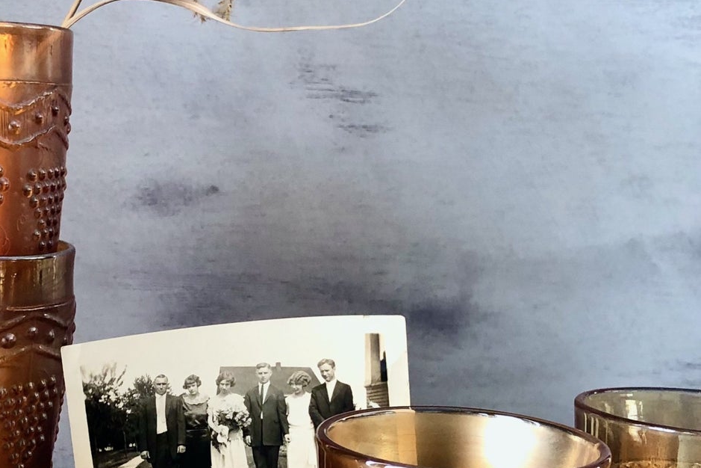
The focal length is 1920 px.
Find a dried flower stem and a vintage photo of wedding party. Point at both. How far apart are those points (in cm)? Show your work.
Dried flower stem: at (248, 28), depth ≈ 55.2 cm
Vintage photo of wedding party: at (220, 416), depth ≈ 57.8 cm
Gap in the image plane ≈ 11.2 cm
Depth gap = 57.8 - 55.2 = 2.6 cm
Straight-line distance = √(gap in the image plane² + depth gap²) = √(11.2² + 2.6²) = 11.5 cm
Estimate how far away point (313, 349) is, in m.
0.59
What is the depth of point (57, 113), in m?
0.56
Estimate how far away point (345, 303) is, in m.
0.74
